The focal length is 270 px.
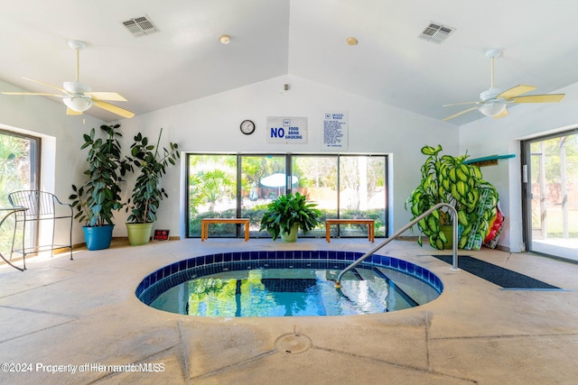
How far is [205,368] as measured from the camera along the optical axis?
1.43 m

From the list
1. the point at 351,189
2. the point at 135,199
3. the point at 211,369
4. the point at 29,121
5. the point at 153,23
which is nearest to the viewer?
the point at 211,369

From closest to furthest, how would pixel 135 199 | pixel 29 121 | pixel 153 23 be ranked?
pixel 153 23 < pixel 29 121 < pixel 135 199

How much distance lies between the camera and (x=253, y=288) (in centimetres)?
327

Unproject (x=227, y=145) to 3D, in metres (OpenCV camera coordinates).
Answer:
(-1.29, -0.98, 5.54)

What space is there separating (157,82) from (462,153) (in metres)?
6.07

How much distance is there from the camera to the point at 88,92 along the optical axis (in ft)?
9.87

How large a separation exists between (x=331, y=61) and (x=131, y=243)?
4.91 meters

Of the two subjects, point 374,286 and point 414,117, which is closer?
point 374,286

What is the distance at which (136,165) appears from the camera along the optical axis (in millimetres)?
5305

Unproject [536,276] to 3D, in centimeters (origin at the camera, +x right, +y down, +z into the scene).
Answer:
(286, 97, 307)

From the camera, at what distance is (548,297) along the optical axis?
2.45 meters

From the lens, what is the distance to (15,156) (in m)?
3.95

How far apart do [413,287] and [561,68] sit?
3.30m

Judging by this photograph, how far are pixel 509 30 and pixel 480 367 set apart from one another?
3.40 meters

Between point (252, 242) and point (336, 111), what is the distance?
3.21 metres

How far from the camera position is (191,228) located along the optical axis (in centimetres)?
575

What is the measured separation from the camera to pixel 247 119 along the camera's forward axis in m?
5.54

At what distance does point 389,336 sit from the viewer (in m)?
1.76

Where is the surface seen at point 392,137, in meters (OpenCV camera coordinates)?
(2.19, -1.16, 5.61)

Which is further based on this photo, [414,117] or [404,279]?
[414,117]

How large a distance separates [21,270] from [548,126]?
7.35 m

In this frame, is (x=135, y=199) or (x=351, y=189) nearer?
(x=135, y=199)
